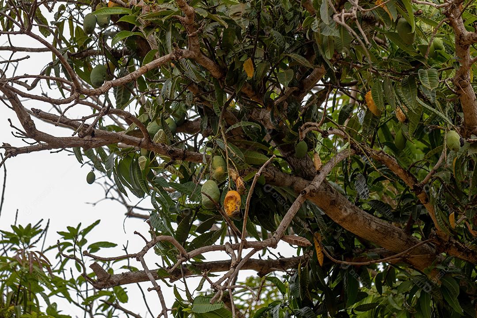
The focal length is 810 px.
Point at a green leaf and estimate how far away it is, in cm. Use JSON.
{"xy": [113, 11], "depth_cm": 270.3}
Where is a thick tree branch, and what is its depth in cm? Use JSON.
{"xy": [203, 266], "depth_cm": 299.7}
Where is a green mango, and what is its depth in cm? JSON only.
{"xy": [210, 193], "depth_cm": 259.2}
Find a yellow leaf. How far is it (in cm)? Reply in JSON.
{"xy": [318, 249], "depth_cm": 303.6}
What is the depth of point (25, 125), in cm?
233.9
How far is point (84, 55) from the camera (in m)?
3.21
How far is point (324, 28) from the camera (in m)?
2.47
